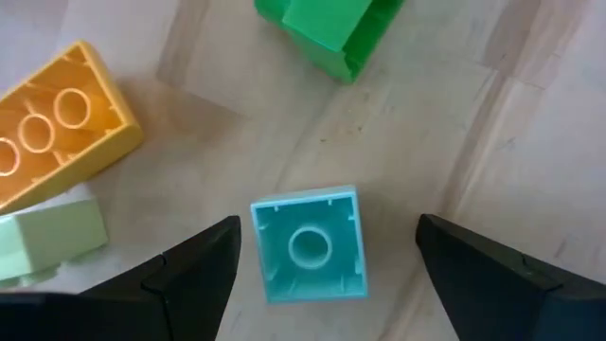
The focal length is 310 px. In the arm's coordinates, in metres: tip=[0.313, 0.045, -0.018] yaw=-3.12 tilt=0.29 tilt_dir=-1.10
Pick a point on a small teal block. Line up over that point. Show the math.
Small teal block: at (310, 243)
Going straight down, the gripper lands at: (333, 226)
Error right in the picture ≈ -0.006 m
Error up in the picture ≈ -0.001 m
Picture right, in the arm's axes = (cos(yaw), sin(yaw)) = (cos(-3.12), sin(-3.12)) = (-1.000, -0.022)
Picture up, in the arm's axes = (-sin(yaw), cos(yaw)) = (0.022, -1.000)
Move = error right · picture right + error up · picture up = -0.006 · (-1.000, -0.022) + (-0.001) · (0.022, -1.000) = (0.006, 0.001) m
Target = tip + move = (0.313, 0.045) + (0.006, 0.001) = (0.319, 0.046) m
Length of the move = √(0.006² + 0.001²) = 0.006 m
Lined up already (within 0.02 m)? 0.006 < 0.02, so yes
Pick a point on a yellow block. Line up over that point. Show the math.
Yellow block: at (58, 119)
Going straight down, the gripper lands at: (333, 226)
Error right in the picture ≈ -0.088 m
Error up in the picture ≈ 0.038 m
Picture right, in the arm's axes = (cos(yaw), sin(yaw)) = (cos(-3.12), sin(-3.12)) = (-1.000, -0.022)
Picture up, in the arm's axes = (-sin(yaw), cos(yaw)) = (0.022, -1.000)
Move = error right · picture right + error up · picture up = -0.088 · (-1.000, -0.022) + 0.038 · (0.022, -1.000) = (0.089, -0.036) m
Target = tip + move = (0.313, 0.045) + (0.089, -0.036) = (0.402, 0.009) m
Length of the move = √(0.089² + (-0.036)²) = 0.096 m
Lined up already (within 0.02 m)? 0.096 ≥ 0.02, so no
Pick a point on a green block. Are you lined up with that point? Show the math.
Green block: at (333, 27)
Going straight down, the gripper lands at: (333, 226)
Error right in the picture ≈ 0.001 m
Error up in the picture ≈ 0.058 m
Picture right, in the arm's axes = (cos(yaw), sin(yaw)) = (cos(-3.12), sin(-3.12)) = (-1.000, -0.022)
Picture up, in the arm's axes = (-sin(yaw), cos(yaw)) = (0.022, -1.000)
Move = error right · picture right + error up · picture up = 0.001 · (-1.000, -0.022) + 0.058 · (0.022, -1.000) = (0.000, -0.058) m
Target = tip + move = (0.313, 0.045) + (0.000, -0.058) = (0.313, -0.013) m
Length of the move = √(0.000² + (-0.058)²) = 0.058 m
Lined up (within 0.02 m)? 0.058 ≥ 0.02, so no
